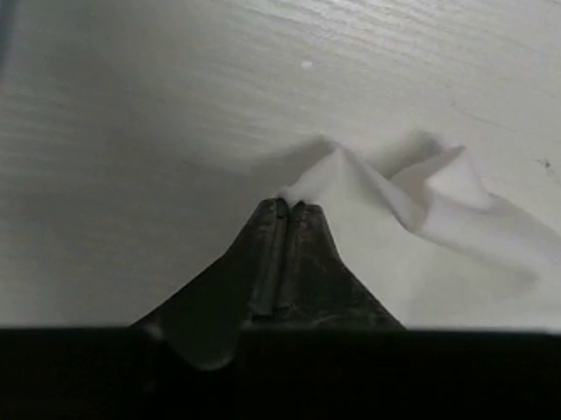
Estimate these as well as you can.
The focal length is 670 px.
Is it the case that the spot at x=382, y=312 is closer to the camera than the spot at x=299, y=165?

Yes

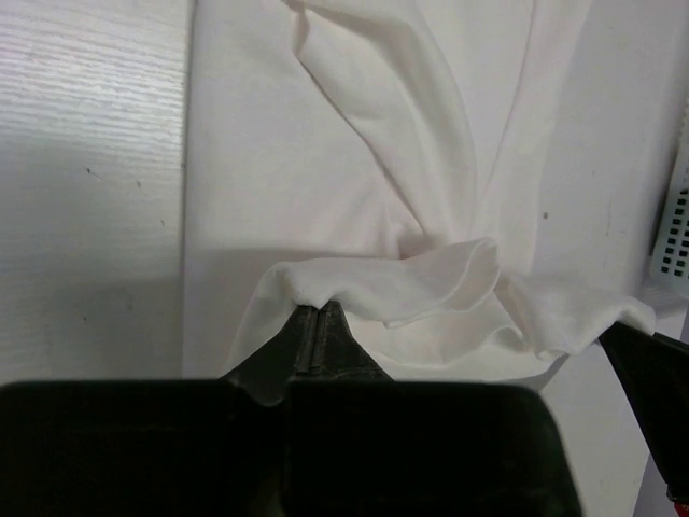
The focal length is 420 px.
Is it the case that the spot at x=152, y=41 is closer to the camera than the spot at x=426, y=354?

Yes

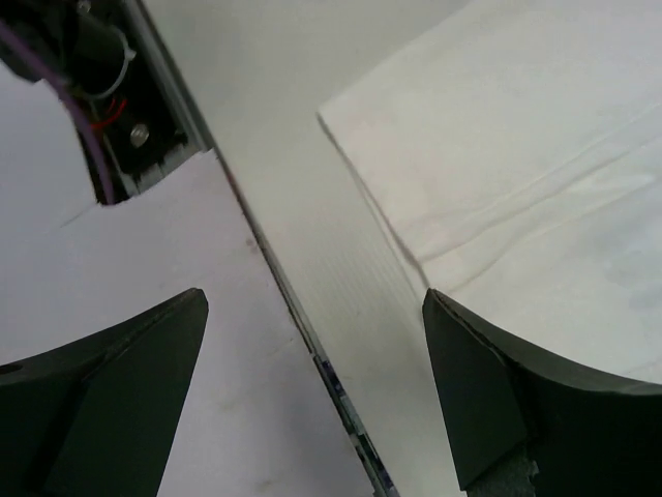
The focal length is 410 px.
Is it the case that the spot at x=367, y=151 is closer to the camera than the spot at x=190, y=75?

Yes

